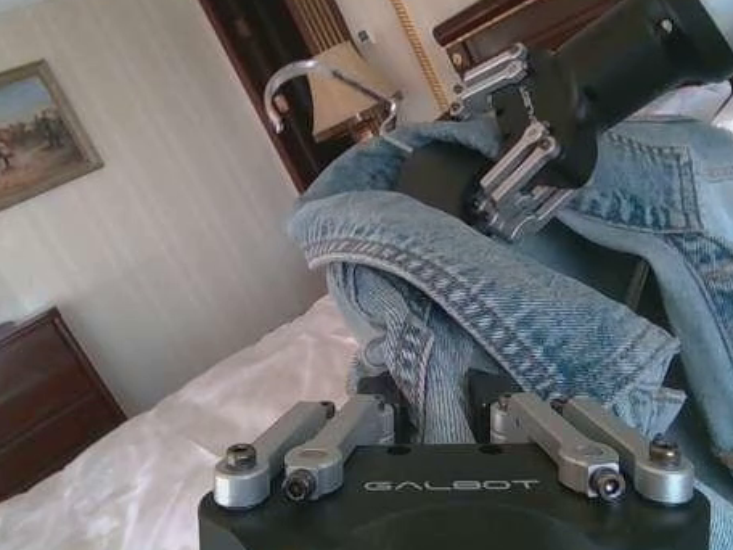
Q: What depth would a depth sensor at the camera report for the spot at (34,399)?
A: ~2.73m
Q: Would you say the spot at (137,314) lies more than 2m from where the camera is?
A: Yes
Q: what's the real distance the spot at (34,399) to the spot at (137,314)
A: ~0.77m
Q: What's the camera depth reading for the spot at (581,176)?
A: ~0.29m
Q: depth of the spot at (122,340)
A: ~3.36m
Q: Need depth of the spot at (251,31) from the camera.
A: ~3.64m
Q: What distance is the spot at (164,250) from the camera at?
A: ~3.49m
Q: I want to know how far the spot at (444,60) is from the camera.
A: ~2.46m
